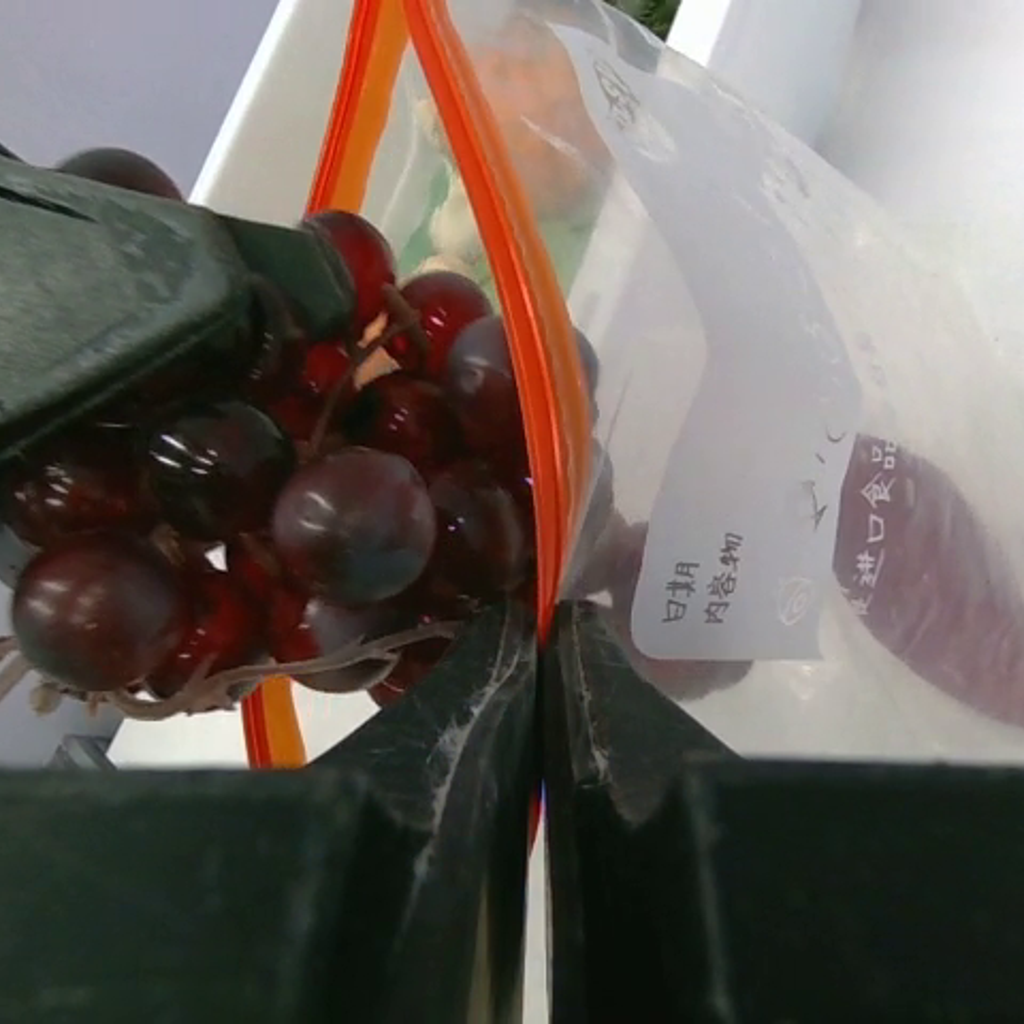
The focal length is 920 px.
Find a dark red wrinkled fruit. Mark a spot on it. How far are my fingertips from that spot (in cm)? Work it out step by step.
Where the fingertips would meet: pixel (540, 621), depth ~ 14.9 cm
Dark red wrinkled fruit: pixel (101, 602), depth ~ 12.6 cm
Forward = object depth - fingertip depth = 12.6 - 14.9 = -2.3 cm
Right of the fingertips ~ -6.0 cm
Down from the fingertips ~ -0.5 cm
Distance = sqrt(forward**2 + right**2 + down**2) = sqrt((-2.3)**2 + (-6.0)**2 + (-0.5)**2) = 6.4 cm
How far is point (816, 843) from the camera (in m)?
0.033
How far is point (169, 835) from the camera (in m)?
0.033
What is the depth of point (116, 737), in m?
0.650
